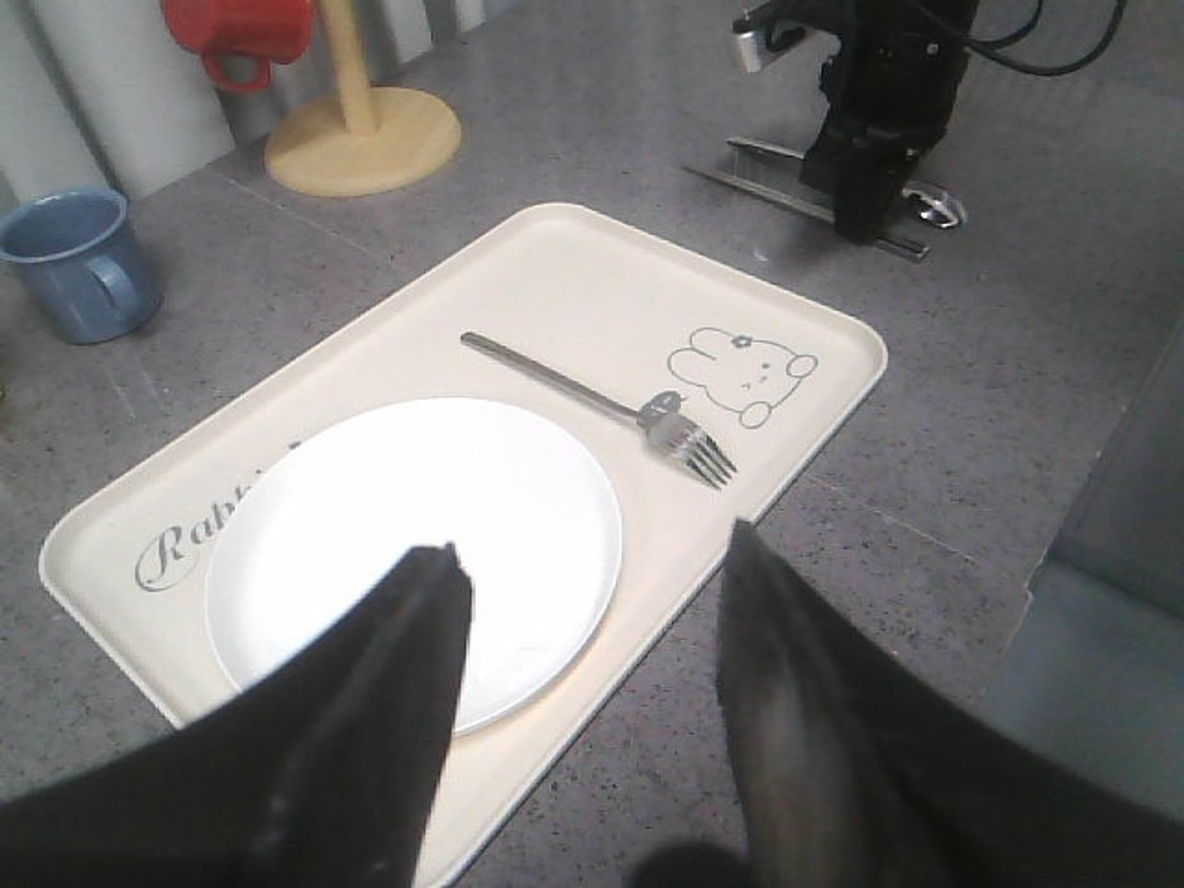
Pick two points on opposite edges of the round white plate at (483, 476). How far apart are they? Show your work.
True size ≈ 17.9 cm
Edge pixels: (232, 517), (611, 594)
Size in the image = √((611 − 232)² + (594 − 517)²) = 387 px
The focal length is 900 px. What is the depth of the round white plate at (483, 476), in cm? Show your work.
Distance from the camera = focal length × true size / size in the image = 900 × 17.9 / 387 = 41.6 cm
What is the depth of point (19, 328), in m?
0.569
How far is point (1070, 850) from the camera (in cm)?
6.0
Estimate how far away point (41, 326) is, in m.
0.569
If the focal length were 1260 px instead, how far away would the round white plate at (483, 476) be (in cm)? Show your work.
Distance from the camera = focal length × true size / size in the image = 1260 × 17.9 / 387 = 58.3 cm
